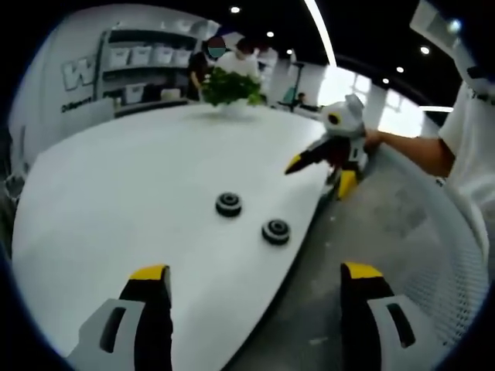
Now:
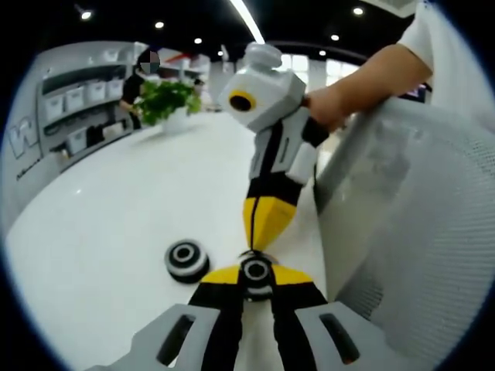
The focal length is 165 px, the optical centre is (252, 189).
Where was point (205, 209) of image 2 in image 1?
[246, 182]
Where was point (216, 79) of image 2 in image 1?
[280, 77]
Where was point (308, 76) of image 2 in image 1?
[367, 99]
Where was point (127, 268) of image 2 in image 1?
[185, 199]
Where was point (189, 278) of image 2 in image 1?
[228, 212]
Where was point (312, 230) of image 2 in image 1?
[306, 217]
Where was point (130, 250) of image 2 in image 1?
[189, 190]
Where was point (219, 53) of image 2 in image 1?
[287, 52]
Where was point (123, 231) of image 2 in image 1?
[185, 178]
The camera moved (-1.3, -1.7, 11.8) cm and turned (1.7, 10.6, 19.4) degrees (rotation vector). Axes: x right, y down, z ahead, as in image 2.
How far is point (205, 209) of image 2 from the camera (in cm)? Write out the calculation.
In image 1: (246, 182)
Lens distortion: small
With the camera's turn undone = (246, 182) rotated by (-1.7, -10.6, -19.4) degrees = (214, 194)
Disparity in y = 194 - 209 = -15 px
Pixels from centre = 194 - 189 = 5 px
Depth = (focal length * move down - pixels from centre * move ahead) / disparity = (165 * (-1.7) - 5 * 11.8) / (-15) = (-280.5 - 59) / (-15) = -339.5 / (-15) = 22.6 cm
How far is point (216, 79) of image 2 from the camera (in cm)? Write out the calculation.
In image 1: (280, 77)
Lens distortion: too large to triangulate
Depth ≈ 391.8 cm
